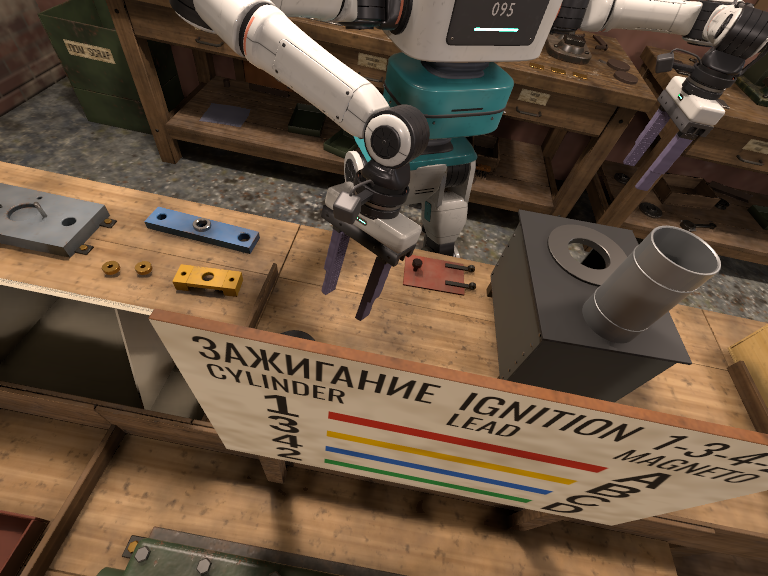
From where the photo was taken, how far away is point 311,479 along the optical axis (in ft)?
1.872

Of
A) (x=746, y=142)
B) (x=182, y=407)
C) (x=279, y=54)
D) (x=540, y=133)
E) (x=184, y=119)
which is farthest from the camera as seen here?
(x=540, y=133)

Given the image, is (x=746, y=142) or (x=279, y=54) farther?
(x=746, y=142)

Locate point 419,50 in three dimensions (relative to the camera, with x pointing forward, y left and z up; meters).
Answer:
(0.714, -0.066, 0.442)

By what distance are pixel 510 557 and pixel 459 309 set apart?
1.410ft

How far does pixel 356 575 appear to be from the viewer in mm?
498

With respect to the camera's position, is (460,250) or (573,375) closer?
(573,375)

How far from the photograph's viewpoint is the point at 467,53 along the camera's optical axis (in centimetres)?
73.8

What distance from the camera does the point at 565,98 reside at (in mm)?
1589

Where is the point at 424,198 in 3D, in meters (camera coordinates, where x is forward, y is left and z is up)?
(1.170, -0.124, 0.273)

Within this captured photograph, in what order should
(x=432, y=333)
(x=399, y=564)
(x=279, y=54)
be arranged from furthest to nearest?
(x=432, y=333) → (x=399, y=564) → (x=279, y=54)

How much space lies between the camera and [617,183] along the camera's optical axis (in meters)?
2.265

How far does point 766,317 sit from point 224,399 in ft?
9.271

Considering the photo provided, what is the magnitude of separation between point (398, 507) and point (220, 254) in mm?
591

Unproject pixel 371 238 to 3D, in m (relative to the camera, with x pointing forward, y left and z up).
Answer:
(0.492, 0.016, 0.063)

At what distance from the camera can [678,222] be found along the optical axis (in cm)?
210.4

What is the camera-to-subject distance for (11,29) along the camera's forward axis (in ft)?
7.083

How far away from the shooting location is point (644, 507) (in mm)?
360

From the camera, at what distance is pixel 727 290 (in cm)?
217.1

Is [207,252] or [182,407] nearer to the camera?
[182,407]

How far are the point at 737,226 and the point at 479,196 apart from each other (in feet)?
4.902

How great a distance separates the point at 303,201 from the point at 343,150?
0.351 meters

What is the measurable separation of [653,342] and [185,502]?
695 mm
